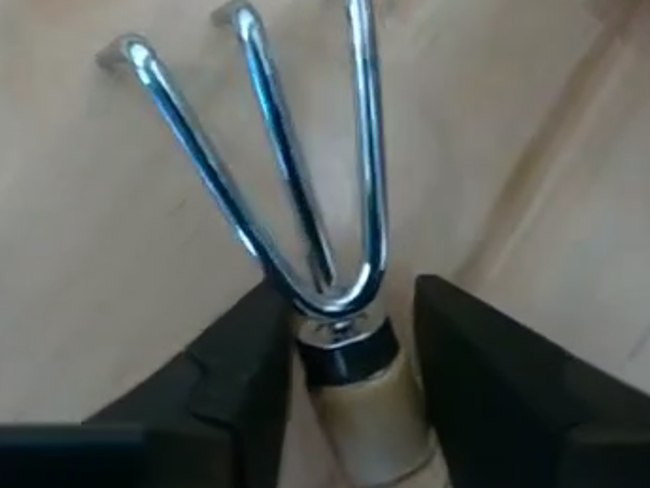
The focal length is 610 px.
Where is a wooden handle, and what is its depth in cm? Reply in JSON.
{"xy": [371, 411], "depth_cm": 9.0}
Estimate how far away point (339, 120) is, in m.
0.101
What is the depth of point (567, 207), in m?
0.114
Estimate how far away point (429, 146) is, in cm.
10.8
